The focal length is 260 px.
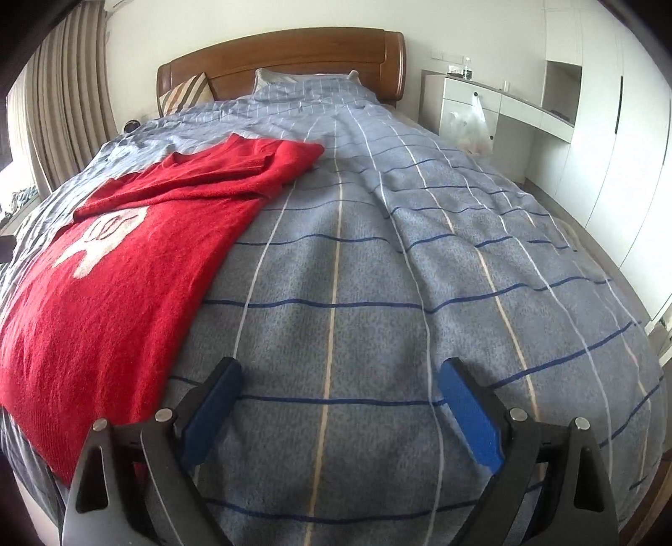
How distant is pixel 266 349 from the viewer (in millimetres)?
111

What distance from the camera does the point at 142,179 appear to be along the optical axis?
0.30 meters

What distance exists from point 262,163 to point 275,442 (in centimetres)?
26.5

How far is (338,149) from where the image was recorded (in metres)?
0.33

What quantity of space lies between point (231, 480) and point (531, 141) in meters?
2.57

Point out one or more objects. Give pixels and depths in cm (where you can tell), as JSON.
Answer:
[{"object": "desk", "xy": [524, 105], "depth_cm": 99.6}, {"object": "wooden headboard", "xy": [293, 55]}, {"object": "hanging plastic bag", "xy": [472, 125], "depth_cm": 112.5}]

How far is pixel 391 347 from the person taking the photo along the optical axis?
113 mm

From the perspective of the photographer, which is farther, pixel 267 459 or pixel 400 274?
pixel 400 274

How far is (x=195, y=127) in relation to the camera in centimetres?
78.0

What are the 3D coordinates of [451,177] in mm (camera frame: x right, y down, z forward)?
(120, -119, 241)

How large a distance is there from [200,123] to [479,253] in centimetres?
123.9

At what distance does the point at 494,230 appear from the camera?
0.17 metres

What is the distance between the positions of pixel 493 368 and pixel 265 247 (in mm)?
149

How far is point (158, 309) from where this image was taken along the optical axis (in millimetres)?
117

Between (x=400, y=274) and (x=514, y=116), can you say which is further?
(x=514, y=116)

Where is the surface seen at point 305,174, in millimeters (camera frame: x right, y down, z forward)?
(-37, -126, 264)

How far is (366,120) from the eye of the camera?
476mm

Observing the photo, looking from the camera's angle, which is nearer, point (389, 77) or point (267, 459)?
point (267, 459)
